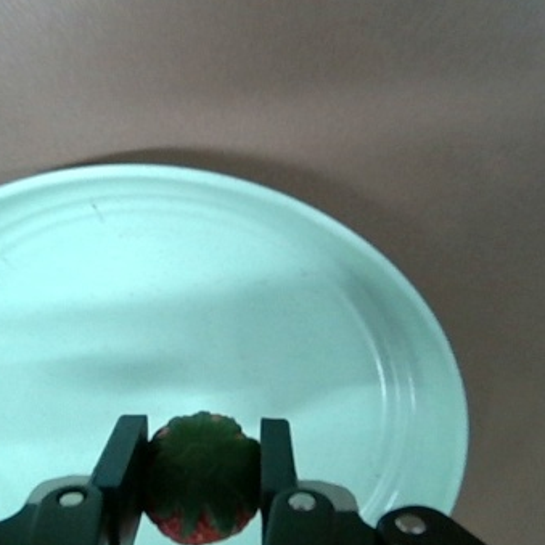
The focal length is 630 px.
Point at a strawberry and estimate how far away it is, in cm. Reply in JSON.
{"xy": [201, 479], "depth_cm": 14.3}
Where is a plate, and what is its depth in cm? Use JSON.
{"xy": [77, 298], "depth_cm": 19.4}
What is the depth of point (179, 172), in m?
0.165
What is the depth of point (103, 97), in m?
0.175
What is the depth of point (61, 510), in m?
0.114
